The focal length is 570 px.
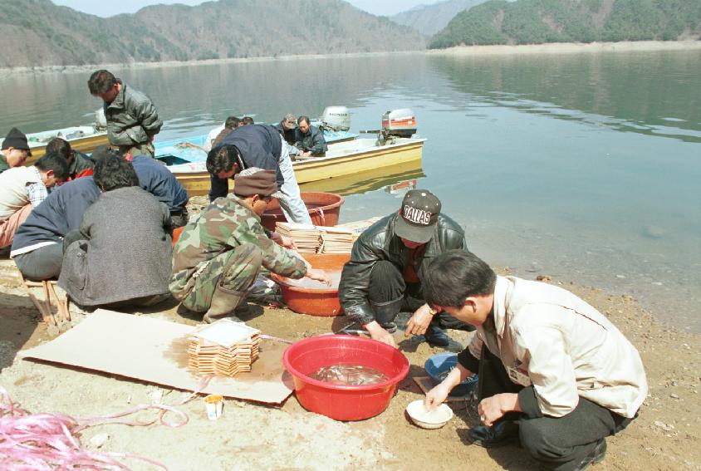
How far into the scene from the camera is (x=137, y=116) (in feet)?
23.7

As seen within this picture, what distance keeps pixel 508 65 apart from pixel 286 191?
61.6 metres

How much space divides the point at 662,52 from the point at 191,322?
283 feet

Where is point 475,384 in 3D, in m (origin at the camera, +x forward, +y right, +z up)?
(3.62, 0.80, -0.95)

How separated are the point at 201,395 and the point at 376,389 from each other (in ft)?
3.67

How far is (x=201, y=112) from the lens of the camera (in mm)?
29062

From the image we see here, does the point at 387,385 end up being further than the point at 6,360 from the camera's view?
No

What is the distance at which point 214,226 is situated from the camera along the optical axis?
13.6 feet

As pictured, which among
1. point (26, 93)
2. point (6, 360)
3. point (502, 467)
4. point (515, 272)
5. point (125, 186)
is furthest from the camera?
point (26, 93)

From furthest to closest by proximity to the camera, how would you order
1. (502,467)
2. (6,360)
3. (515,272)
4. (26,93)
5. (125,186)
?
1. (26,93)
2. (515,272)
3. (125,186)
4. (6,360)
5. (502,467)

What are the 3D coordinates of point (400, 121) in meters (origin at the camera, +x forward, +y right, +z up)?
(13.52, 1.20, 2.72)

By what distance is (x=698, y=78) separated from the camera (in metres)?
36.0

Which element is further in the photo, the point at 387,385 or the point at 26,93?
the point at 26,93

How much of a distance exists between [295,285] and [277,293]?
228mm

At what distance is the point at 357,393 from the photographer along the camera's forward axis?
305 centimetres

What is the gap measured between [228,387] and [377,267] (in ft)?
4.16

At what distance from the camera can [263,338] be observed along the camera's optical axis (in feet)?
13.5

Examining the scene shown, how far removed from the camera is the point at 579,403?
8.69ft

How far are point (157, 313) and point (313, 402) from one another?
2074 millimetres

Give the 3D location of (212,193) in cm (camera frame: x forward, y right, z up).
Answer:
(591, -145, 44)

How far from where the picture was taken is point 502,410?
2674 mm

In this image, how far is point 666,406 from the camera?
3.89 m

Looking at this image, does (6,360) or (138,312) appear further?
(138,312)
